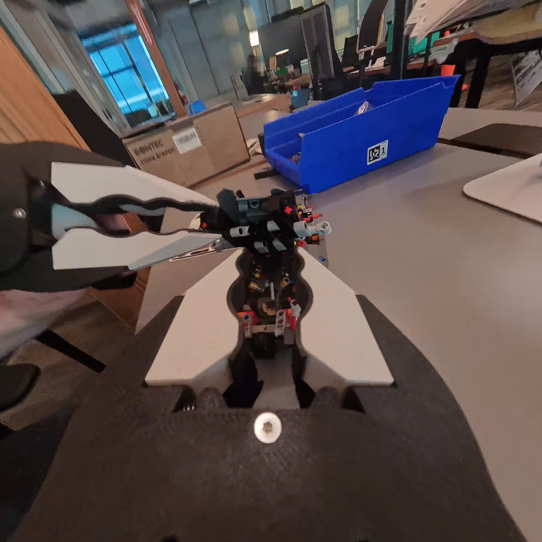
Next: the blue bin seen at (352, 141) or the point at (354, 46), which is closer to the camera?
The blue bin seen at (352, 141)
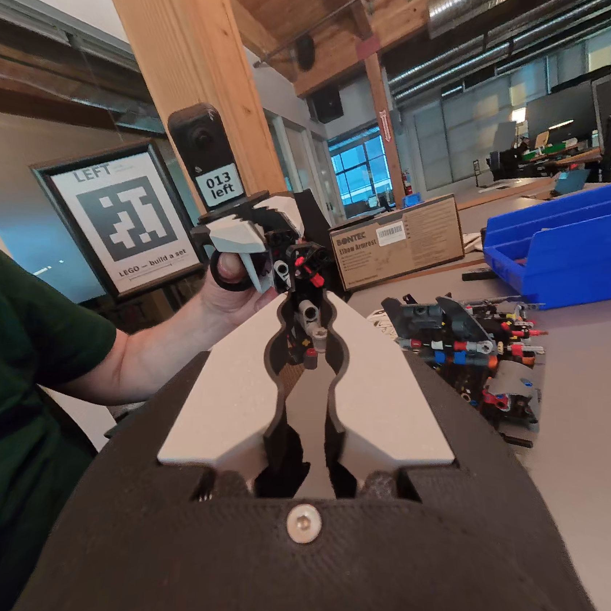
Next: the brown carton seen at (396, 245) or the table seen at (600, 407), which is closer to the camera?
The table
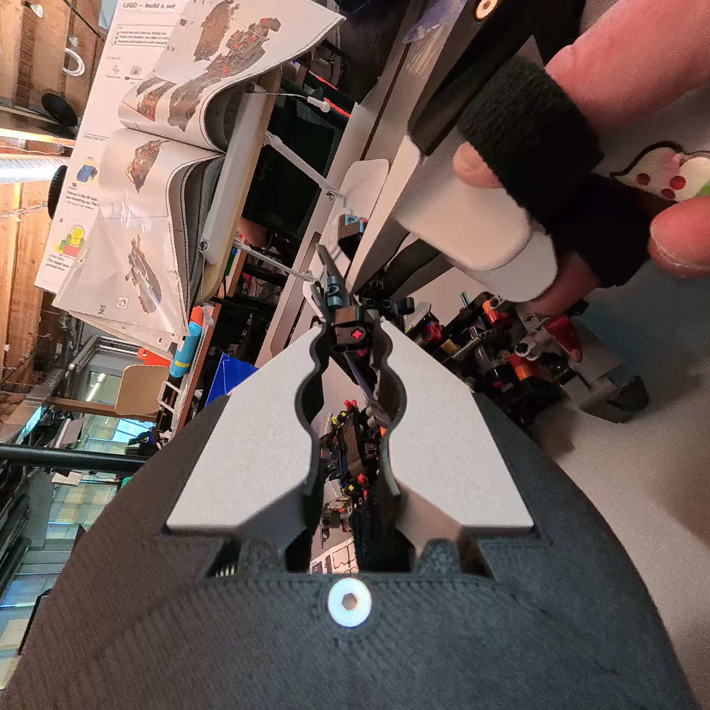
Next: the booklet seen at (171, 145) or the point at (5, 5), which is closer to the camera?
The booklet seen at (171, 145)
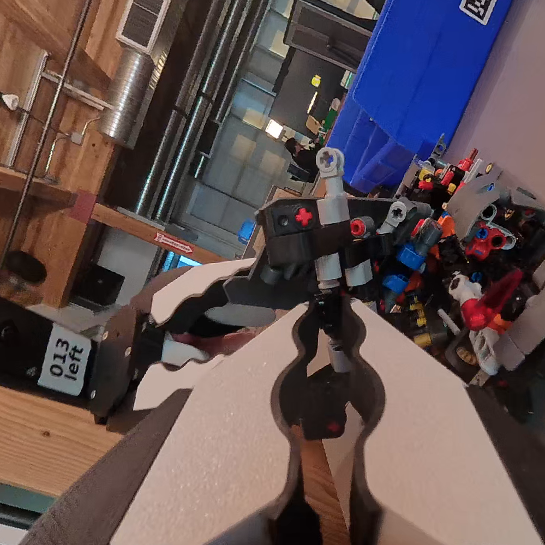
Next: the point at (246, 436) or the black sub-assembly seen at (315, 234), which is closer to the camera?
The point at (246, 436)
